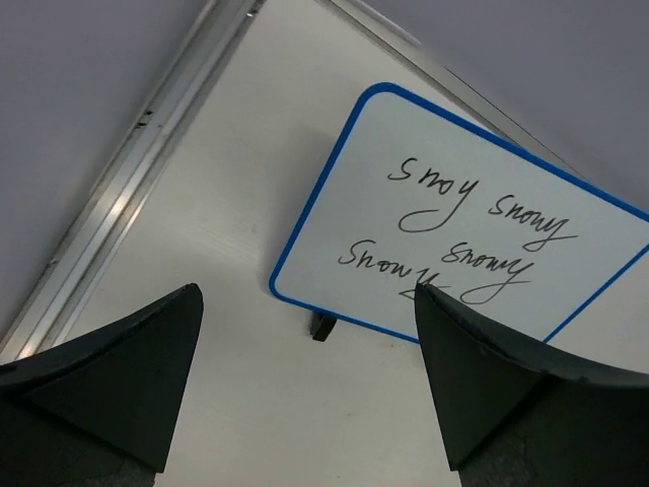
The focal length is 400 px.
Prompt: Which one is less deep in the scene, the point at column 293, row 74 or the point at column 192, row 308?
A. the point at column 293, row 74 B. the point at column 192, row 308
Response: B. the point at column 192, row 308

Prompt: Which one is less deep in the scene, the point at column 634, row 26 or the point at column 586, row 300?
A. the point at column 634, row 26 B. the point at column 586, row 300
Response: A. the point at column 634, row 26

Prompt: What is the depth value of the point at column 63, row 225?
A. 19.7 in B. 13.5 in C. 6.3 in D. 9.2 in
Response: B. 13.5 in

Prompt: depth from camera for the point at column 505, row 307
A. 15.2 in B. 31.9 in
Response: A. 15.2 in

